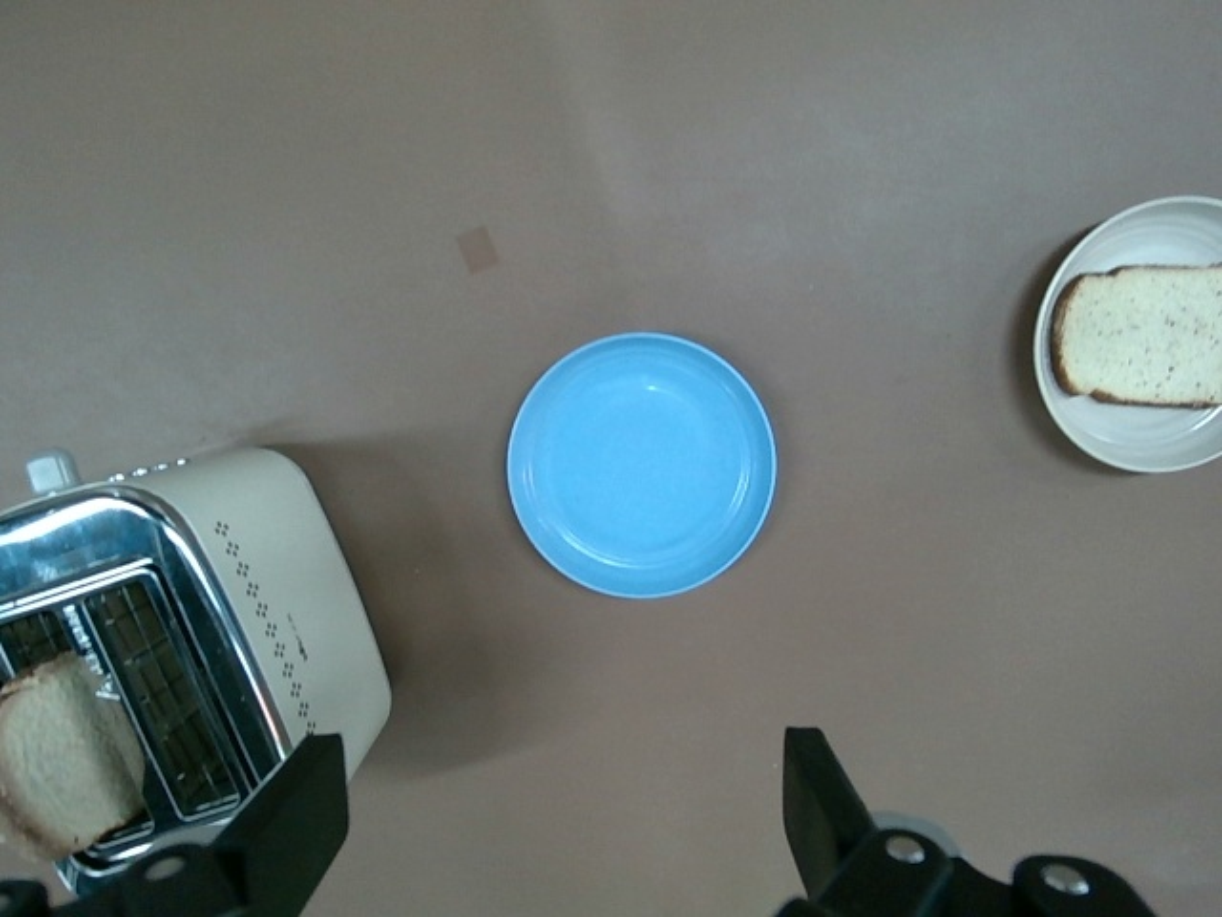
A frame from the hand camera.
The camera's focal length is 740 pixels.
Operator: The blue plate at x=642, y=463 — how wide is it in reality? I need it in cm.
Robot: 20.0 cm
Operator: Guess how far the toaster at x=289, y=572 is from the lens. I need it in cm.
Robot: 47.4 cm
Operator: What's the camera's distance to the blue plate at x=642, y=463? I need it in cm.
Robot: 56.1 cm
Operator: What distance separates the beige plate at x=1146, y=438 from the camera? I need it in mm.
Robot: 560 mm
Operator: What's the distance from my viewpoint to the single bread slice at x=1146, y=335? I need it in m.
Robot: 0.543 m
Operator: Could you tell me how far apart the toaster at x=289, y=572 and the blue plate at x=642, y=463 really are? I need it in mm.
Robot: 256 mm
